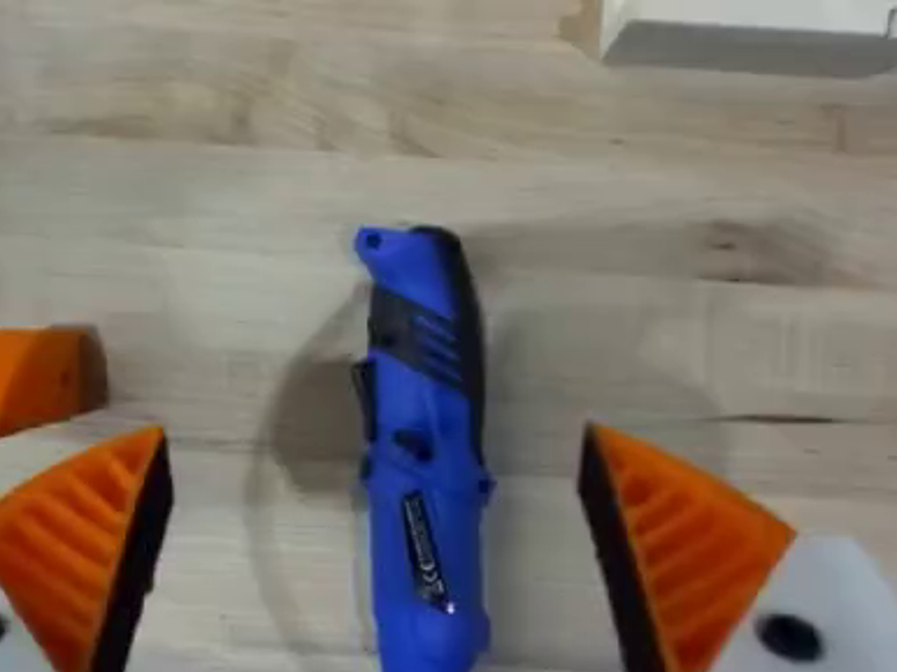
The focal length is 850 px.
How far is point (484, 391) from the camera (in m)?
0.352
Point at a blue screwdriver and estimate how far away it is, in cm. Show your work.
Pixel: (419, 375)
Opposite edges: (369, 495), (490, 489)
Apparent span = √((490 - 369)² + (495 - 489)²) = 121 px
Real span ≈ 5.1 cm
Depth = focal length · real span / apparent span = 850 · 5.1 / 121 = 35.8 cm
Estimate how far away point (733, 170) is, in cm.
36.4
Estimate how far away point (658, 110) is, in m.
0.363
